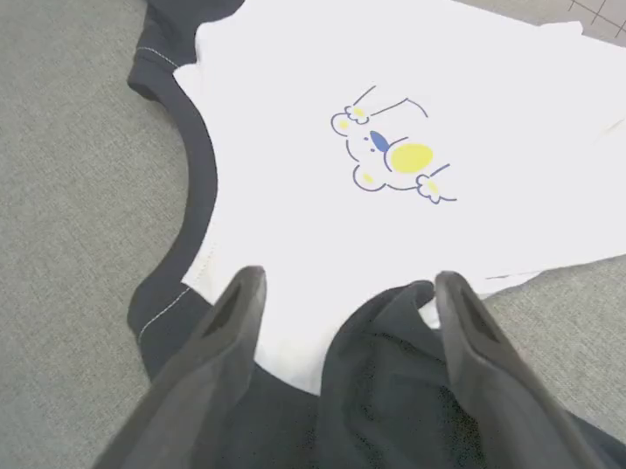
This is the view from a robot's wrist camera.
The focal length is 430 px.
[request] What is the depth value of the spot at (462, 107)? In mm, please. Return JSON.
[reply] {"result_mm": 261}
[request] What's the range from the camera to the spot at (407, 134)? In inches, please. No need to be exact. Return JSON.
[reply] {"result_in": 10}
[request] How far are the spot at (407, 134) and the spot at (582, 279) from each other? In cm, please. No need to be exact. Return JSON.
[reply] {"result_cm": 12}
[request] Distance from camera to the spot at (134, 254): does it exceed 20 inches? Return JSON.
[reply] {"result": false}
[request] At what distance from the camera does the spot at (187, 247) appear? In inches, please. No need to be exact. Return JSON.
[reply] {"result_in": 9}
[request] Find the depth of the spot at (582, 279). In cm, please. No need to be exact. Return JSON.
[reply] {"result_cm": 22}
